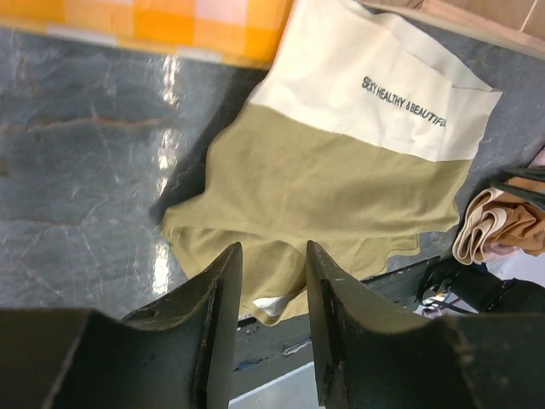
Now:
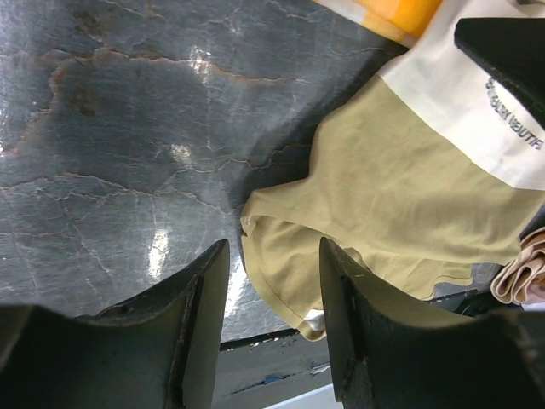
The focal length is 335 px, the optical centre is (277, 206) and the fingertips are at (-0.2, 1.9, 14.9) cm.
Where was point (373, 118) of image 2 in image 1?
[259, 132]
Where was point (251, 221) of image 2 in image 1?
[174, 233]
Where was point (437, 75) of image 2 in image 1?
[305, 87]
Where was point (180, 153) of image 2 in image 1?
[94, 190]
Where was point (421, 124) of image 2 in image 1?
[310, 128]
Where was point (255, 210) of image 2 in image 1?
[172, 223]
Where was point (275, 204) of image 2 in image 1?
[189, 216]
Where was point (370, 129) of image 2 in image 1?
[260, 140]
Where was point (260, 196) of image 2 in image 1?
[173, 212]
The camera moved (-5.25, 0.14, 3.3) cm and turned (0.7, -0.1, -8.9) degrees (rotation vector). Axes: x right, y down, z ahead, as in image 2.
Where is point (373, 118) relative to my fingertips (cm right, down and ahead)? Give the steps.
Same point in image 1: (259, 132)
Lens distortion: small
Without the rotation = (259, 132) rotated by (-0.7, 0.1, 8.9) degrees = (271, 134)
Disparity in x = 271 - 373 = -102 px
Pixels from centre = 271 - 277 = -6 px
Depth = (focal length × move right - pixels from centre × move ahead) / disparity = (335 × (-5.25) - (-6) × 3.3) / (-102) = (-1758.75 - (-19.8)) / (-102) = -1738.95 / (-102) = 17.0 cm
Right of the camera = (x - centre x) × depth / focal length = (373 - 277) × 17.0 / 335 = 4.9 cm
Down from the camera = (y - centre y) × depth / focal length = (118 - 206) × 17.0 / 335 = -4.5 cm
From the fingertips = (right, down, depth) - fingertips = (4.9, -4.5, 17.0) - (-0.2, 1.9, 14.9) = (5.1, -6.4, 2.1) cm
Would closing now pinch that exact spot? no
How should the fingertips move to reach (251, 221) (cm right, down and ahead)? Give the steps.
Same point in image 1: (174, 233)
Lens distortion: small
Without the rotation = (174, 233) rotated by (-0.7, 0.1, 8.9) degrees = (171, 221)
Disparity in x = 171 - 251 = -80 px
Pixels from centre = 171 - 277 = -106 px
Depth = (focal length × move right - pixels from centre × move ahead) / disparity = (335 × (-5.25) - (-106) × 3.3) / (-80) = (-1758.75 - (-349.8)) / (-80) = -1408.95 / (-80) = 17.6 cm
Right of the camera = (x - centre x) × depth / focal length = (251 - 277) × 17.6 / 335 = -1.4 cm
Down from the camera = (y - centre y) × depth / focal length = (221 - 206) × 17.6 / 335 = 0.8 cm
From the fingertips = (right, down, depth) - fingertips = (-1.4, 0.8, 17.6) - (-0.2, 1.9, 14.9) = (-1.2, -1.1, 2.7) cm
Would closing now pinch that exact spot? no
